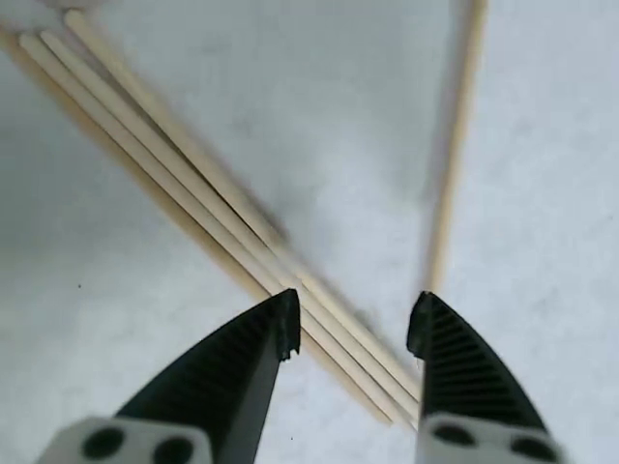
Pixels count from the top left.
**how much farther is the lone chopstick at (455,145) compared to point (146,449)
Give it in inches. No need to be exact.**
4 inches

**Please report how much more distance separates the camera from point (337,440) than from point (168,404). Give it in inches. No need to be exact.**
6 inches

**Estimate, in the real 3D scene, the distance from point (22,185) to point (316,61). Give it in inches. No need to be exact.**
5 inches

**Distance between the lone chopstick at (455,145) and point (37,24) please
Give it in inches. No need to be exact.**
6 inches

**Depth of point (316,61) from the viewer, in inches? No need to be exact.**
6 inches

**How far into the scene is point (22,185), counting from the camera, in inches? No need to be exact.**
7 inches

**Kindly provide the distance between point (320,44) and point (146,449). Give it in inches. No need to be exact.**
6 inches

